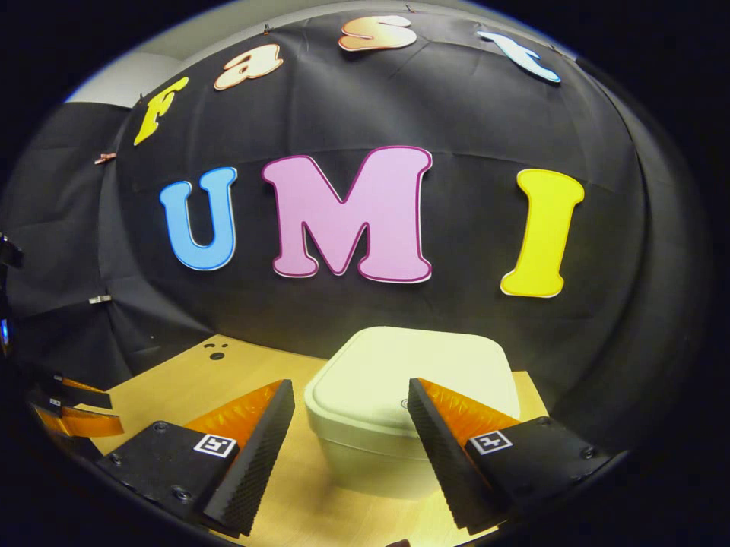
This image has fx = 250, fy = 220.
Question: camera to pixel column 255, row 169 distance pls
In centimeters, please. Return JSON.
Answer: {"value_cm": 46.5}

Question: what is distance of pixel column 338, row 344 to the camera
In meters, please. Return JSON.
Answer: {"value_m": 0.614}

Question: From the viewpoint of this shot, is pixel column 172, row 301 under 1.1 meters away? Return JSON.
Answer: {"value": true}

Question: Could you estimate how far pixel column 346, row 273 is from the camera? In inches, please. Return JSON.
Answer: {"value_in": 20.1}

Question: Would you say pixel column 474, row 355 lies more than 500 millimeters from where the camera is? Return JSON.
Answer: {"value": false}

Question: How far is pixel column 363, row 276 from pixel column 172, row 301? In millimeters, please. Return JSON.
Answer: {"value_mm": 720}

